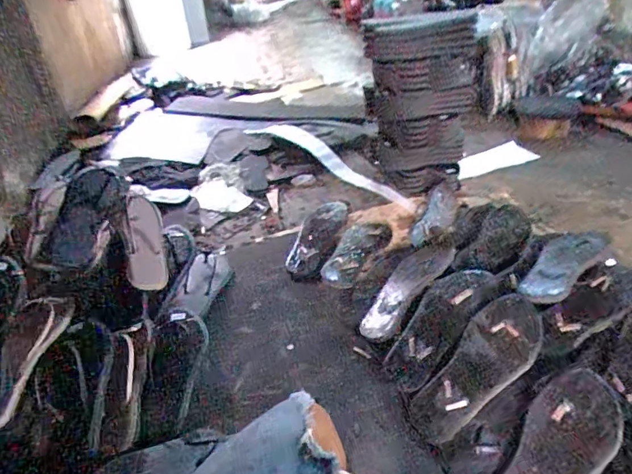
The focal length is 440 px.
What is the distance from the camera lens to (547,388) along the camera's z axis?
0.58 meters

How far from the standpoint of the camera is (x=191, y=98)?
1968 mm

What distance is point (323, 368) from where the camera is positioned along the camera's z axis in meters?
0.74

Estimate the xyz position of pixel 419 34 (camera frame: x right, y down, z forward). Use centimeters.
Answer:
(22.6, -44.1, 95.9)

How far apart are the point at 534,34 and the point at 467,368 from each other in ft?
4.28

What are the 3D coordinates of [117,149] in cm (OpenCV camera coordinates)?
(-78.1, -34.3, 172.7)

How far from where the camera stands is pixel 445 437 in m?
0.61

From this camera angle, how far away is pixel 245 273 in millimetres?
979

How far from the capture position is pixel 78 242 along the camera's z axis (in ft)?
2.56

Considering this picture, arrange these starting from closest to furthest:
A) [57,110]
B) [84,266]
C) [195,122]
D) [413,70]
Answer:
[84,266] < [413,70] < [57,110] < [195,122]

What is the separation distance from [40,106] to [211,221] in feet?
3.07

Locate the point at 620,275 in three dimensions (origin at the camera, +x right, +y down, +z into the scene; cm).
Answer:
(50.2, 6.4, 72.3)

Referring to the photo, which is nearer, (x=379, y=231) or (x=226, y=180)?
(x=379, y=231)

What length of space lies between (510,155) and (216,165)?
951 mm

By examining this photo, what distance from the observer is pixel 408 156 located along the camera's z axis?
1277 millimetres

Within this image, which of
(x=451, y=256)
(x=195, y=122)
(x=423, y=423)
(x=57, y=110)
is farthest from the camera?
(x=195, y=122)

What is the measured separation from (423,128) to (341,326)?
653 millimetres

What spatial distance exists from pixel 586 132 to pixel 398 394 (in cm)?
123.0

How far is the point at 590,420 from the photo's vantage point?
1.745ft

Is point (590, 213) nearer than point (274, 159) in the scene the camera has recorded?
Yes

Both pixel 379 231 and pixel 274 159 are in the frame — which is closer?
pixel 379 231

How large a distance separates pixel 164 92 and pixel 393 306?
5.245ft

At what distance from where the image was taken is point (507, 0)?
177.9 centimetres
